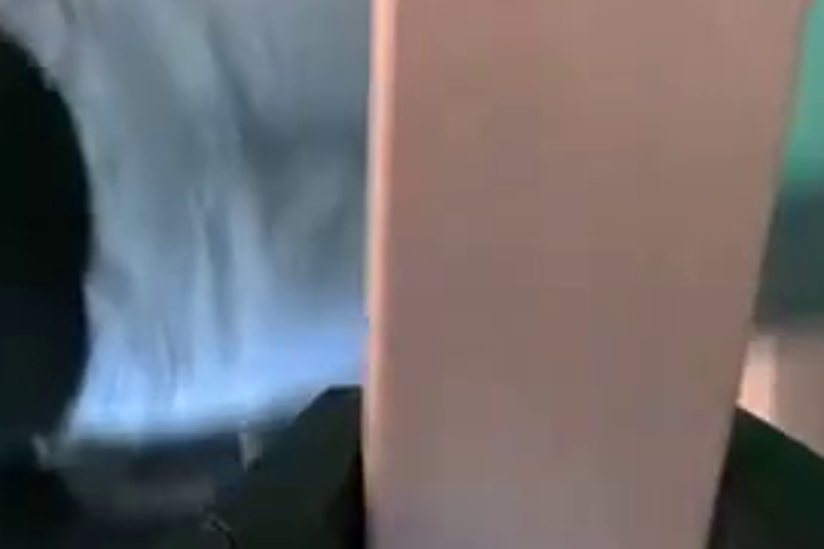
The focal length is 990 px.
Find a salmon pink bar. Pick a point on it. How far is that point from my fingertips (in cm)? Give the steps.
Where the fingertips would meet: at (492, 423), depth ≈ 10.9 cm
Salmon pink bar: at (593, 187), depth ≈ 6.9 cm
Forward = object depth − fingertip depth = 6.9 − 10.9 = -4.0 cm
Right of the fingertips ≈ 0.3 cm
Down from the fingertips ≈ -2.3 cm
Straight-line distance = √(forward² + right² + down²) = √((-4.0)² + 0.3² + (-2.3)²) = 4.6 cm
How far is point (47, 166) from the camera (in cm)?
54.9
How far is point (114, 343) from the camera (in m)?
0.584
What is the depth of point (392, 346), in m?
0.075
